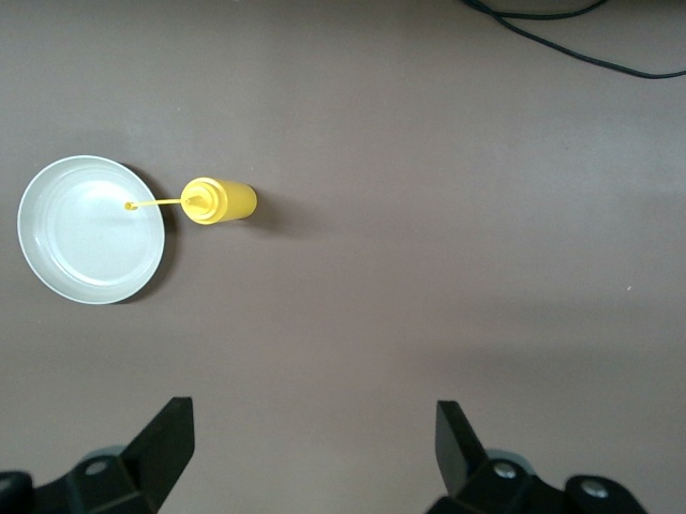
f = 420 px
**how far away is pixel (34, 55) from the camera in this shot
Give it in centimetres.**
54.7 cm

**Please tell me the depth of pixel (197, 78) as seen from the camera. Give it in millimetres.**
542 mm

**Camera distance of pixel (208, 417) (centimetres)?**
59.8 cm

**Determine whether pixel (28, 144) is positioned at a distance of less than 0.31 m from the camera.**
no

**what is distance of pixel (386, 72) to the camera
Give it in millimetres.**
532 mm

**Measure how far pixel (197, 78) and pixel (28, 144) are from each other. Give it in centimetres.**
25.3 cm

